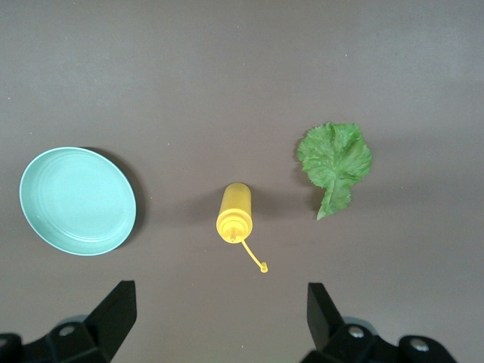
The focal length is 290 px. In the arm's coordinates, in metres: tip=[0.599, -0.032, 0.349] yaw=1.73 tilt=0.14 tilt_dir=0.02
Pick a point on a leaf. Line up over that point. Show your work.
Leaf: pixel (333, 153)
Where the gripper would land: (239, 167)
Gap right in the image ≈ 0.157 m
Gap up in the image ≈ 0.023 m
Image right, in the arm's axes = (cos(yaw), sin(yaw)) = (cos(1.73), sin(1.73)) = (-0.159, 0.987)
Image up, in the arm's axes = (-sin(yaw), cos(yaw)) = (-0.987, -0.159)
Move = gap right × image right + gap up × image up = 0.157 × (-0.159, 0.987) + 0.023 × (-0.987, -0.159) = (-0.048, 0.151) m
Target = tip + move = (0.599, -0.032) + (-0.048, 0.151) = (0.551, 0.119) m
Distance to move = √((-0.048)² + 0.151²) = 0.158 m
Lined up before the move (within 0.02 m)? 0.158 ≥ 0.02, so no
